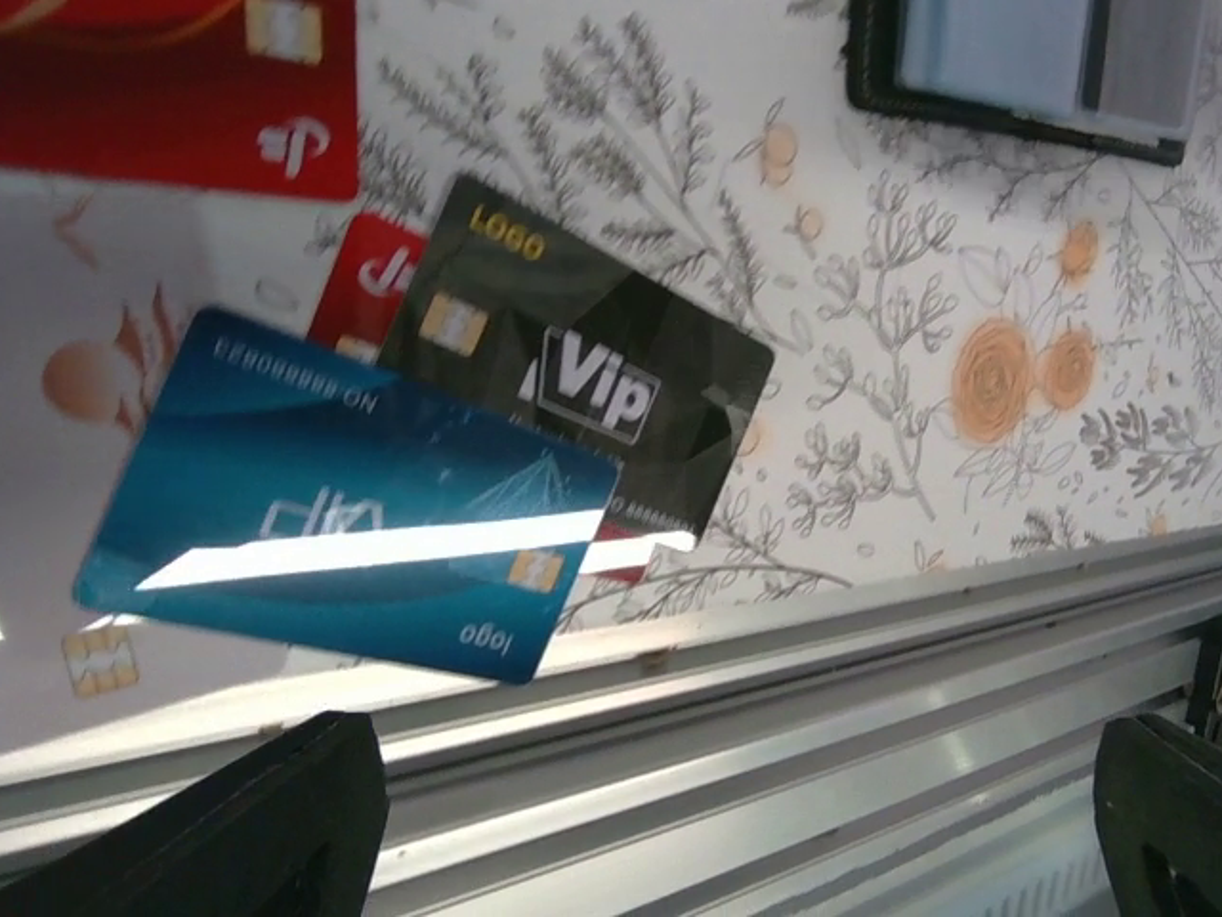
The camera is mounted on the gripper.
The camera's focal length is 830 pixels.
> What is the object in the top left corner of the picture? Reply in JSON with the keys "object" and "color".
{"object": "card", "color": "red"}
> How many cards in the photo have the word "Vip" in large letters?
Just one
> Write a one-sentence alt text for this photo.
Several plastic cards with chips lie on a floral-patterned surface beside metal rails, with dark gripper fingers at the bottom edge.
> Which of the blue card at (344,497) and the metal rail at (831,707) is the camera farther from?
The metal rail lies farther out.
> The blue card at (344,497) — how long is it?
around 0.09 m
> For a two-finger grasp, how wide is the blue card at (344,497)?
Just about 0.05 m.
